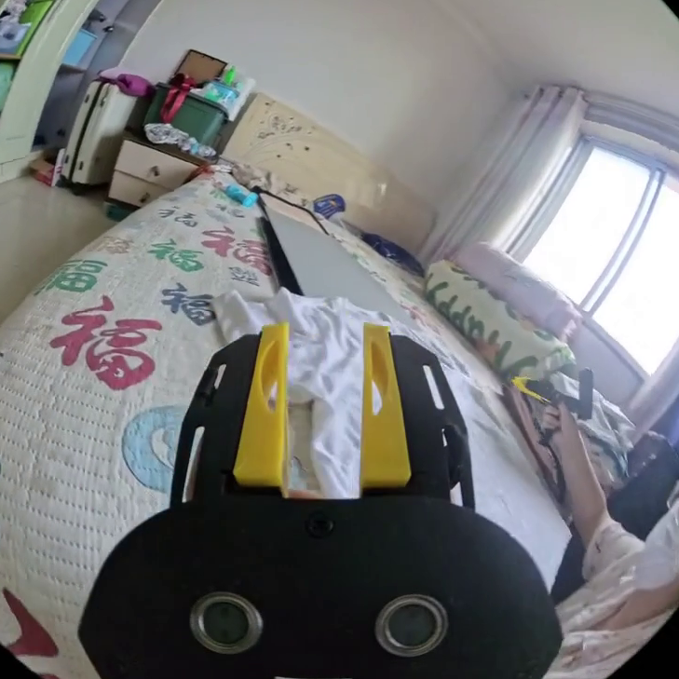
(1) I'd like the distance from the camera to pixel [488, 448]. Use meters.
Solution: 0.67
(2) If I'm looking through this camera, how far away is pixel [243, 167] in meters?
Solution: 2.11
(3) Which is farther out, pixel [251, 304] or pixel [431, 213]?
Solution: pixel [431, 213]
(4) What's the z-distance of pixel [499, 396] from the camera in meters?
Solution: 1.22
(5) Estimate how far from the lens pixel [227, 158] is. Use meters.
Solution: 2.28
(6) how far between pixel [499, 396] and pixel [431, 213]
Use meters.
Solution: 3.22
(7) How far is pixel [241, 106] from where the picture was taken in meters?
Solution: 1.96
